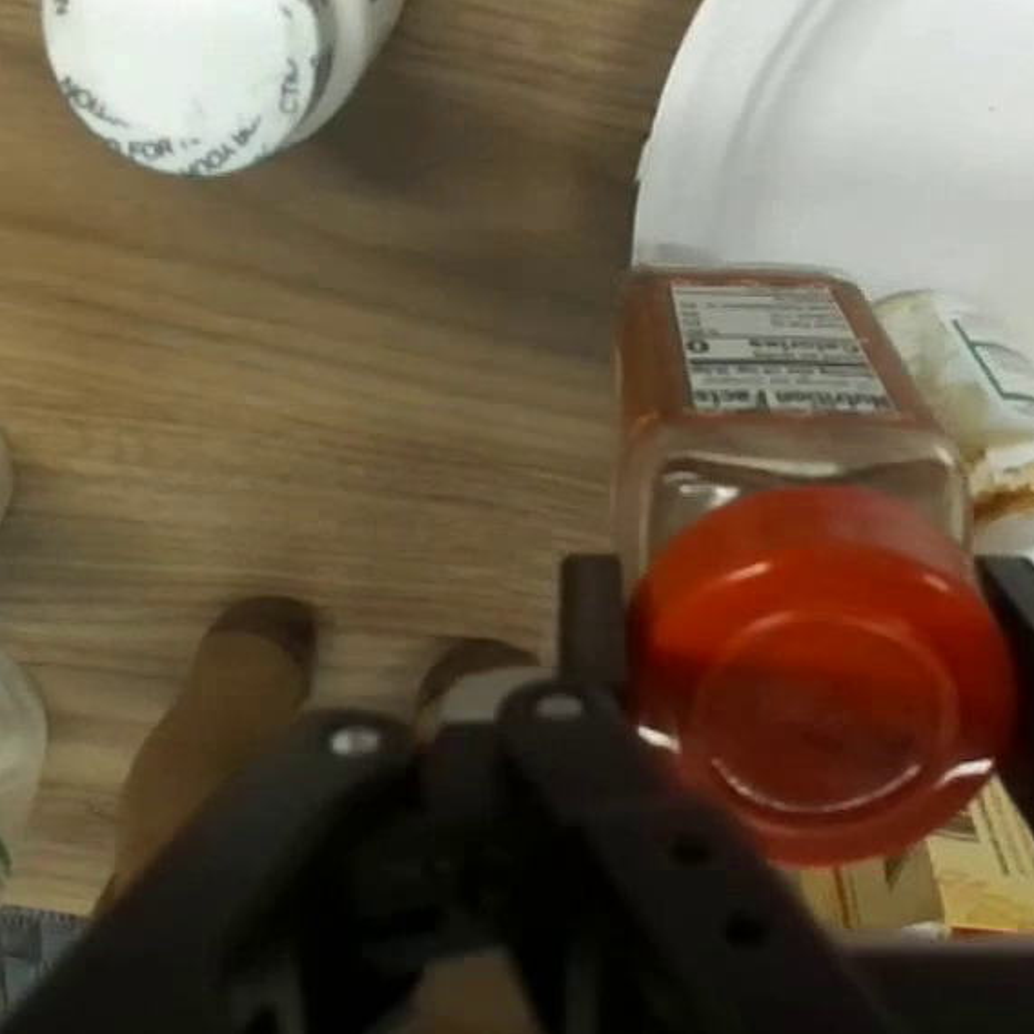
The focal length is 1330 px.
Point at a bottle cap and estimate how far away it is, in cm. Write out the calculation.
Pixel: (821, 669)
Endpoints: (706, 517), (946, 819)
Apparent size = √((946 - 706)² + (819 - 517)²) = 386 px
Physical size ≈ 4.3 cm
Depth = focal length × physical size / apparent size = 1330 × 4.3 / 386 = 14.8 cm
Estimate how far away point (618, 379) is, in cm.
20.2
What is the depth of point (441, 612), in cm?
33.7
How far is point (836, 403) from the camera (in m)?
0.175
